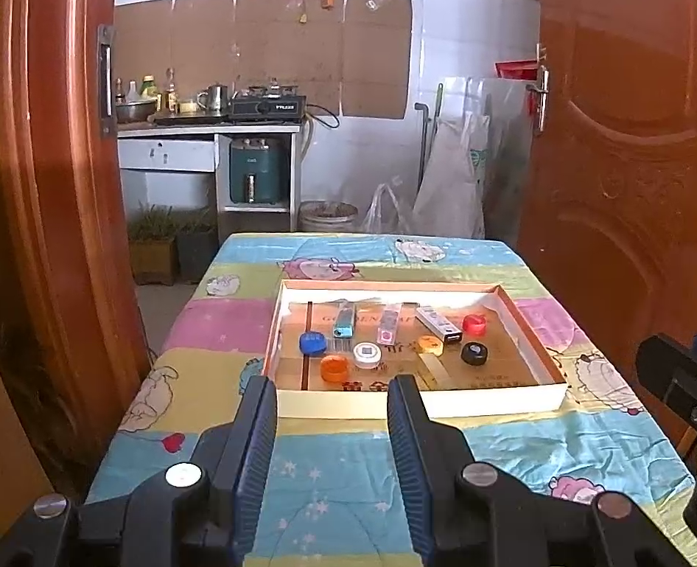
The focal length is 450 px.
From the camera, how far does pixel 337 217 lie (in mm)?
2073

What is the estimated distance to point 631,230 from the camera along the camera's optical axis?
2.522 feet

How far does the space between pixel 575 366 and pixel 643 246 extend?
41.6 centimetres

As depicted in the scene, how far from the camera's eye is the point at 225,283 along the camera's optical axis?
2.119 feet

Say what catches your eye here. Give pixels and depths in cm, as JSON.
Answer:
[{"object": "kitchen counter", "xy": [208, 130], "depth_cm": 169.0}, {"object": "cartoon-print cloth", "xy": [340, 494], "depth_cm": 32.8}, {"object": "shallow cardboard tray", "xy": [494, 402], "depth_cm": 40.6}, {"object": "orange cap", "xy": [333, 366], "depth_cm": 46.1}, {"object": "black cap", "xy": [475, 354], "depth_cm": 48.5}, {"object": "white cap", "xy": [366, 354], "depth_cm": 47.5}]

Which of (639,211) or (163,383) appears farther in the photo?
(639,211)

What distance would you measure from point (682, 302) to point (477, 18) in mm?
1973

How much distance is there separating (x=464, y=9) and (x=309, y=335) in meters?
2.185

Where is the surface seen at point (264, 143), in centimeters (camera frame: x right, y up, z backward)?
(-36.0, 60.4, -186.9)

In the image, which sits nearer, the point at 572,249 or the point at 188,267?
the point at 572,249

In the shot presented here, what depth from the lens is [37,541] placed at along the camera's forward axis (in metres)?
0.054

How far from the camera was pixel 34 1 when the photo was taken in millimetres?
204

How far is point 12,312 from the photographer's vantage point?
0.913 feet

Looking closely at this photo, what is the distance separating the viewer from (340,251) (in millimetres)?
783

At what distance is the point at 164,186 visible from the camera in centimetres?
209.3

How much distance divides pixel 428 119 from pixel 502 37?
2.087 ft

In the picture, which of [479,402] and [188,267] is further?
[188,267]

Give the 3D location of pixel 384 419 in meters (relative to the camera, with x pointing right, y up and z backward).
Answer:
(0.034, -0.126, -0.409)
